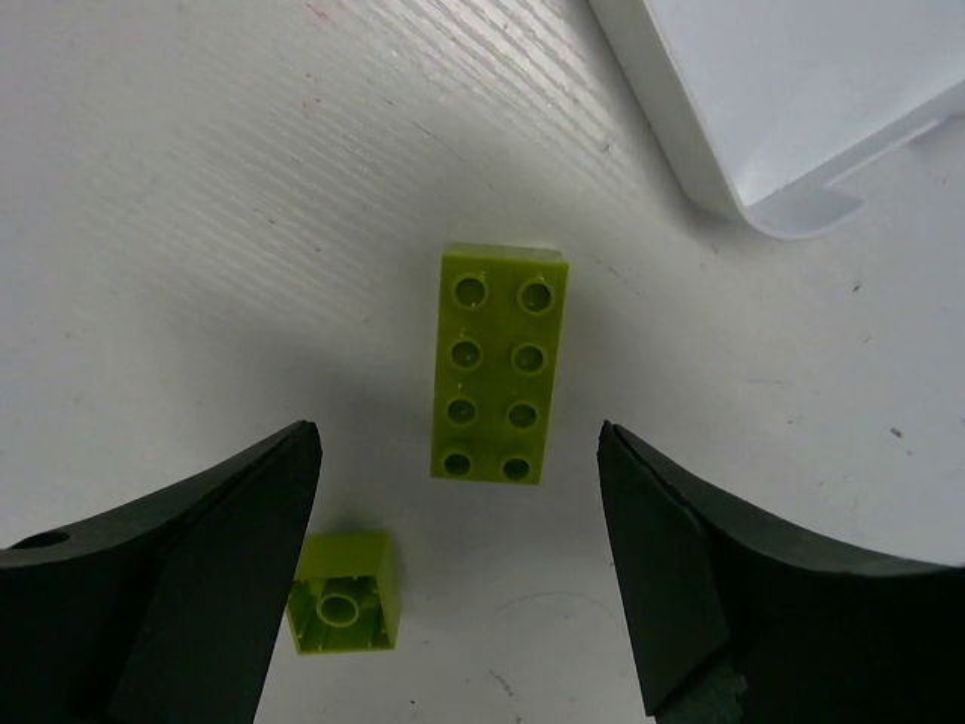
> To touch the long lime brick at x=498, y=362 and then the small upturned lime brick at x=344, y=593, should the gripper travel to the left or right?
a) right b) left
b) left
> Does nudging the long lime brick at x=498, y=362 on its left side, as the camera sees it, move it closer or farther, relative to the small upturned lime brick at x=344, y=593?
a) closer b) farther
b) farther
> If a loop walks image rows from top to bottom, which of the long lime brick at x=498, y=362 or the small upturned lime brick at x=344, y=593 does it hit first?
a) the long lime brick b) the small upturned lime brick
a) the long lime brick
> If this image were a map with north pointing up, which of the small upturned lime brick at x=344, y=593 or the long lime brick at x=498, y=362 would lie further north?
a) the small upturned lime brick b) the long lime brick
b) the long lime brick
